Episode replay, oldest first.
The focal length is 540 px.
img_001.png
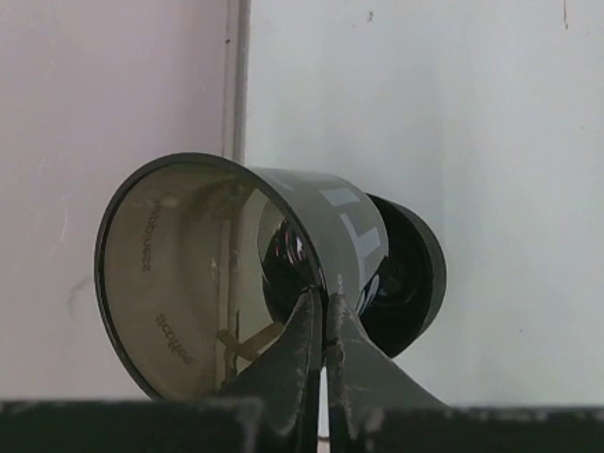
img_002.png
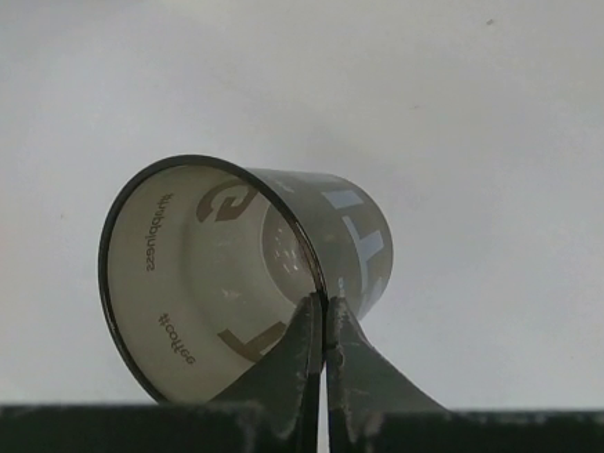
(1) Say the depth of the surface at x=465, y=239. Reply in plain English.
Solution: Depth: 36.1 cm.
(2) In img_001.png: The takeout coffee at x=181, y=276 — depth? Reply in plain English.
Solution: Approximately 20.8 cm.
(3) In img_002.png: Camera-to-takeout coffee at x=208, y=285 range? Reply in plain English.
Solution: 21.8 cm, roughly.
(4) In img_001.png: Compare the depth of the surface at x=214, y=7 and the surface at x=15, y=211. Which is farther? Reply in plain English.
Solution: It would be the surface at x=214, y=7.
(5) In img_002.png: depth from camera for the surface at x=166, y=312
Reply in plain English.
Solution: 19.8 cm.
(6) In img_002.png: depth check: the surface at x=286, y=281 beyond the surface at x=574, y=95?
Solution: no
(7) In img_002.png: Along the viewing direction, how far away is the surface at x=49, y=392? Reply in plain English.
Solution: That's 51.4 cm.
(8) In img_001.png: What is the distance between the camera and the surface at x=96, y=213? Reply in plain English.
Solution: Maybe 36.2 cm.
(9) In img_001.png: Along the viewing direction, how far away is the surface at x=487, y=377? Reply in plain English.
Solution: Depth: 36.9 cm.
